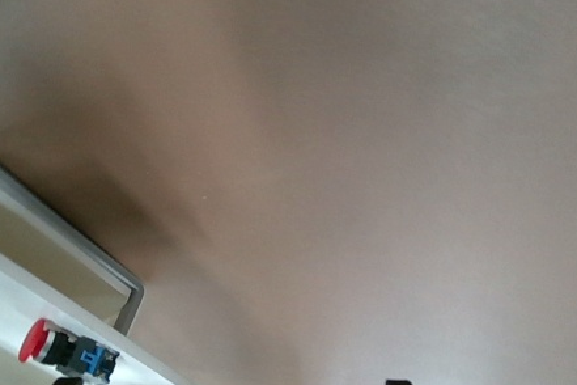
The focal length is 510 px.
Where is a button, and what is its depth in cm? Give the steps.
Location: (59, 347)
Edges: (25, 338), (115, 366)
Apparent size = sqrt((115 - 25)^2 + (366 - 338)^2) = 94 px
True size: about 8.1 cm
Depth = focal length * true size / apparent size = 510 * 8.1 / 94 = 43.9 cm
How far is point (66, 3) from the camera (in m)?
0.353
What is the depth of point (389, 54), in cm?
31.7
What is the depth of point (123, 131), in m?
0.447
